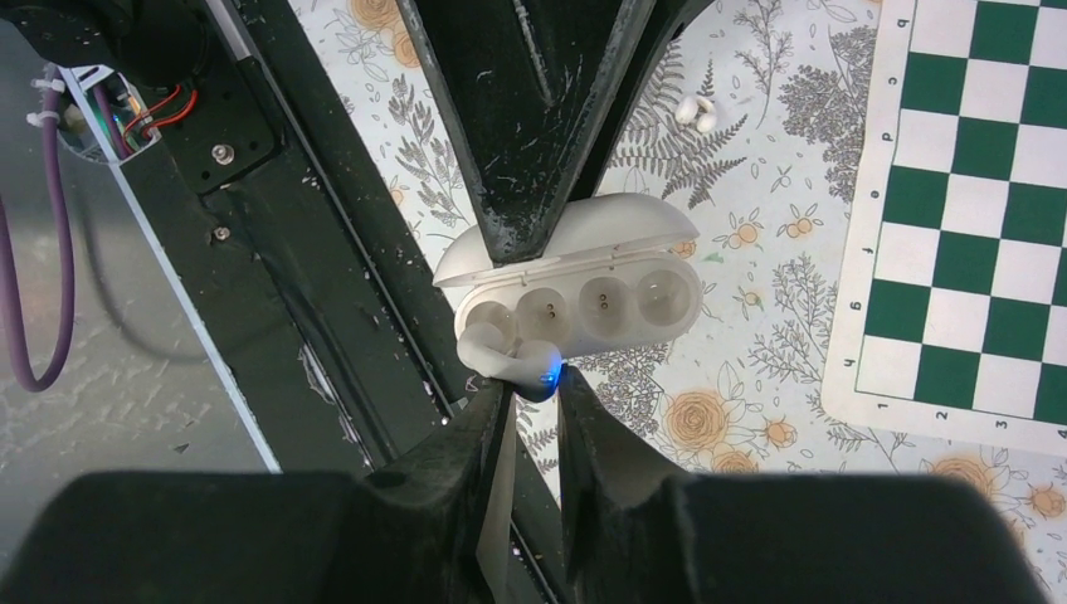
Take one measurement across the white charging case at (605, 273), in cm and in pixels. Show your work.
Physical size ≈ 5.5 cm
Edges: (466, 296), (683, 261)
Size in the image = sqrt((683 - 466)^2 + (296 - 261)^2) = 220 px
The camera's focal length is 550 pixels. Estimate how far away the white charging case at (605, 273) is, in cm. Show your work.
Distance from the camera = focal length * physical size / size in the image = 550 * 5.5 / 220 = 13.8 cm
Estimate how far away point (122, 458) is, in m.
0.385
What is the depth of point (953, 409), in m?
0.348
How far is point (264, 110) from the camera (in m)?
0.373
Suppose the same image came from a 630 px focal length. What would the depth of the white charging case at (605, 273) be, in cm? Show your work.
Distance from the camera = focal length * physical size / size in the image = 630 * 5.5 / 220 = 15.8 cm
